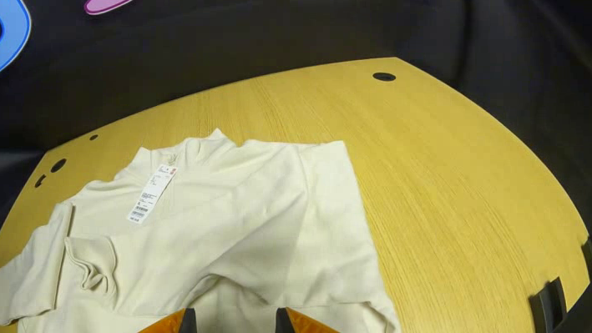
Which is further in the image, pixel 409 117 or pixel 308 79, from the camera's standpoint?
pixel 308 79

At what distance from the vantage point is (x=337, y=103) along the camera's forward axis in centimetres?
52.4

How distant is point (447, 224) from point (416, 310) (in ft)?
0.41

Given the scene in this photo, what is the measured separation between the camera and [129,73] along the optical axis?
1.653ft

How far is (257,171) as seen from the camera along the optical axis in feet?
1.13

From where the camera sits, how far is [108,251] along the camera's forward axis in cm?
26.0

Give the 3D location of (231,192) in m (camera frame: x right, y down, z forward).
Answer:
(-0.084, 0.038, 0.341)

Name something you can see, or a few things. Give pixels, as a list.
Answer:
- wooden table (466, 185)

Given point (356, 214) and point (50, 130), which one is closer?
point (356, 214)

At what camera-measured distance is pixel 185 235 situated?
0.964 ft

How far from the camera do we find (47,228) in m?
0.30

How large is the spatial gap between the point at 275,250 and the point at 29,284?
15.29 inches

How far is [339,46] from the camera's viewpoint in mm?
649

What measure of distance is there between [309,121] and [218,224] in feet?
0.90

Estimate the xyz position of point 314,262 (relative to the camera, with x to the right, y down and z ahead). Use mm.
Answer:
(23, 110, 260)

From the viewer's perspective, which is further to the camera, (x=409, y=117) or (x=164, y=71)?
(x=164, y=71)

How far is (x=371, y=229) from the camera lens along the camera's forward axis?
29.3 cm

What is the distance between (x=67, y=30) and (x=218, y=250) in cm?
57.6
